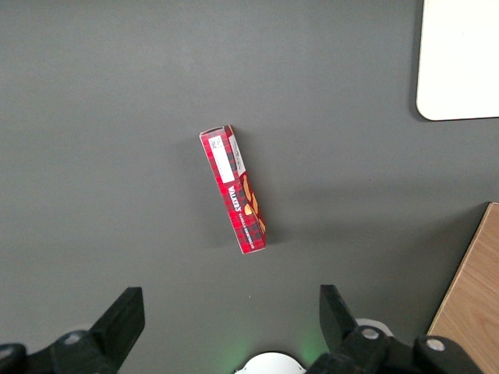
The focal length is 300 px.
Fingertips: closer than 60 cm to the red cookie box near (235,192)?
=> Yes
